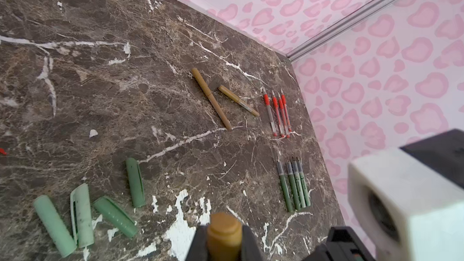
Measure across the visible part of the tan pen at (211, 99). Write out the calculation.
True size: about 14.1 cm
Edges: (192, 68), (231, 130)
Size in the image = sqrt((231 - 192)^2 + (130 - 68)^2) = 73 px
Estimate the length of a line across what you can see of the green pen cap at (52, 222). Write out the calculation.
True size: about 5.9 cm
Edges: (38, 197), (70, 253)
Size in the image = sqrt((70 - 38)^2 + (253 - 197)^2) = 64 px
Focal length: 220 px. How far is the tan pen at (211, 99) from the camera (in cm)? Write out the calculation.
Distance from the camera = focal length * true size / size in the image = 220 * 14.1 / 73 = 42.5 cm
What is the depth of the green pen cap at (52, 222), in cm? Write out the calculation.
Distance from the camera = focal length * true size / size in the image = 220 * 5.9 / 64 = 20.3 cm
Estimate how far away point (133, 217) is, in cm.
27.6
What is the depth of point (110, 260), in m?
0.244
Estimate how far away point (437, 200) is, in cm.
6.6
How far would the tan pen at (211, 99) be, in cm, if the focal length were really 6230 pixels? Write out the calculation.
Distance from the camera = focal length * true size / size in the image = 6230 * 14.1 / 73 = 1203.3 cm
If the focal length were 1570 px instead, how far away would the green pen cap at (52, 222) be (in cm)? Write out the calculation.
Distance from the camera = focal length * true size / size in the image = 1570 * 5.9 / 64 = 144.7 cm
